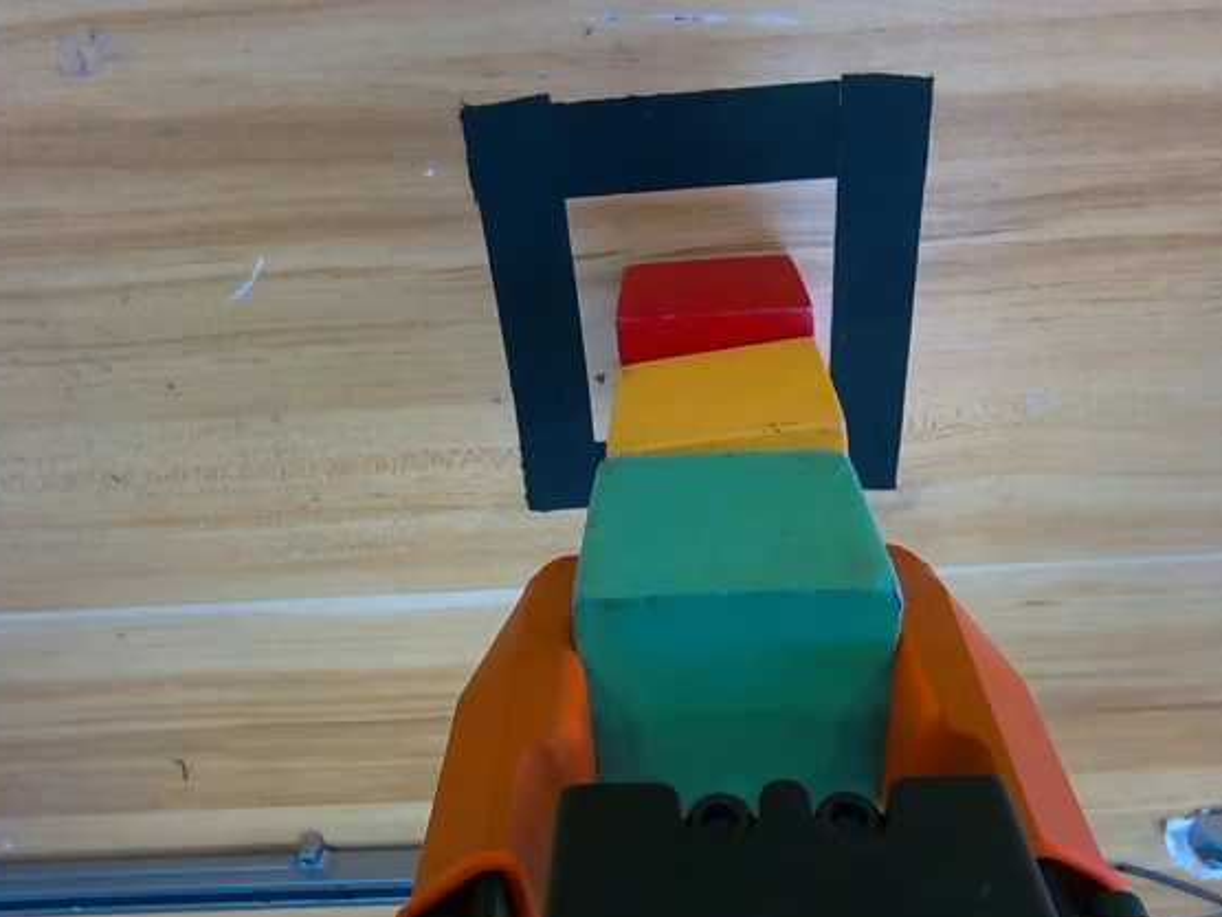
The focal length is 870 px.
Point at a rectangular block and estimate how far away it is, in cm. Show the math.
Pixel: (759, 396)
Edges: (613, 398), (835, 395)
Apparent size = √((835 − 613)² + (398 − 395)²) = 222 px
Physical size ≈ 4.1 cm
Distance = focal length × physical size / apparent size = 870 × 4.1 / 222 = 16.1 cm
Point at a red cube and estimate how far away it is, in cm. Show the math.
Pixel: (730, 302)
Edges: (615, 317), (802, 287)
Apparent size = √((802 − 615)² + (317 − 287)²) = 189 px
Physical size ≈ 4.0 cm
Distance = focal length × physical size / apparent size = 870 × 4.0 / 189 = 18.4 cm
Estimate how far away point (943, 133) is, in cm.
19.0
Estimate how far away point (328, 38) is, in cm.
18.0
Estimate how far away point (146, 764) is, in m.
0.299
